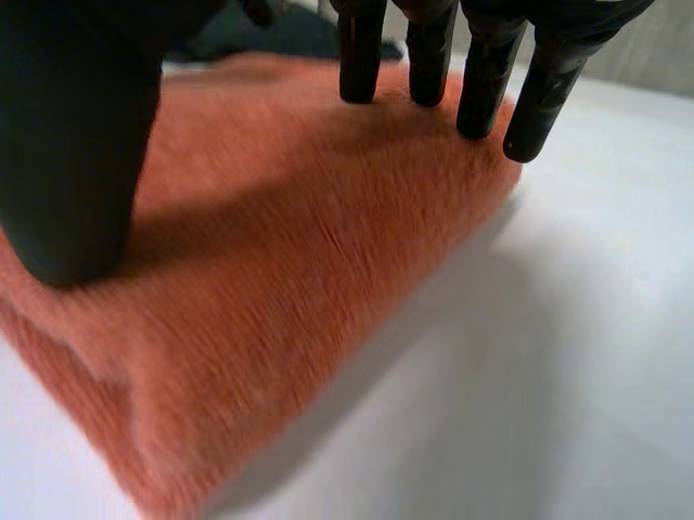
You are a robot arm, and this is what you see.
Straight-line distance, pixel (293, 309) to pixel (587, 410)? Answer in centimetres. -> The distance is about 9.1 centimetres.
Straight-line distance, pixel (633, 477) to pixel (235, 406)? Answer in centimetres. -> The distance is about 10.2 centimetres.
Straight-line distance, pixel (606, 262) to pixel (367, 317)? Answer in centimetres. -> The distance is about 12.5 centimetres.
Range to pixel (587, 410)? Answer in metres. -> Pixel (587, 410) sits about 0.124 metres away.
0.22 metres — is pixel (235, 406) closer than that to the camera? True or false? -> true
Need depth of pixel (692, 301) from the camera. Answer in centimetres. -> The depth is 16.8 centimetres.
